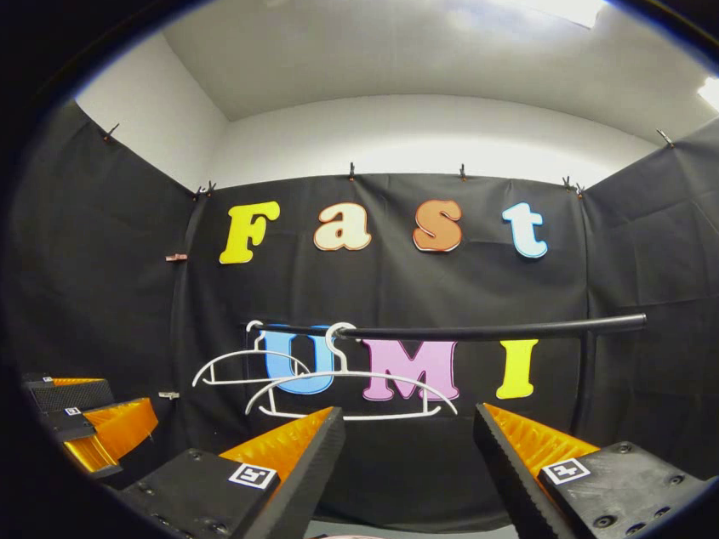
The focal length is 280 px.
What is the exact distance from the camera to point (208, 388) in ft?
3.071

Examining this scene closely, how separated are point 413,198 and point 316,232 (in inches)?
17.91

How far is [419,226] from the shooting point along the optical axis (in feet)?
3.629

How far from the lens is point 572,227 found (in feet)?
3.322

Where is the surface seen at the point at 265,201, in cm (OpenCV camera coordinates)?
(-46.3, -37.2, 122.5)

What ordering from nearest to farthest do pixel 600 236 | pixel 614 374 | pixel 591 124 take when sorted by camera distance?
pixel 614 374 < pixel 600 236 < pixel 591 124

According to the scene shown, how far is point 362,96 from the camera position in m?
1.978

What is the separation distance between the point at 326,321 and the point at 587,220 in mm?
1377

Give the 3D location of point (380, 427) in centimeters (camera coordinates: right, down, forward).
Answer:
(5.6, 67.7, 87.6)

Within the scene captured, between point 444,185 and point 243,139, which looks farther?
point 243,139

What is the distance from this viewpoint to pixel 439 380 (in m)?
0.892

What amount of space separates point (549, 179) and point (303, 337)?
158.2cm

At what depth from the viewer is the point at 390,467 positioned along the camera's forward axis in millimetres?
813

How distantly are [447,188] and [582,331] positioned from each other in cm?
110.9

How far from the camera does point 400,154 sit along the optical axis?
1.611 m

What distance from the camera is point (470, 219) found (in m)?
1.090

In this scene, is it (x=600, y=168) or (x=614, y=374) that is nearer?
(x=614, y=374)

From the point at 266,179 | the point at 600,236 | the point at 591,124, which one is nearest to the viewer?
the point at 600,236

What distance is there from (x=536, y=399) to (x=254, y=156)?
233.9 centimetres

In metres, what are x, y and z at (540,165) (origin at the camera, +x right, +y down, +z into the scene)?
(1.235, -0.878, 1.489)

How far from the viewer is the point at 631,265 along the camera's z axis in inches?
28.24

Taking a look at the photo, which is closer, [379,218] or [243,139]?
[379,218]

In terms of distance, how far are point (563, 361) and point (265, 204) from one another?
1.548 metres
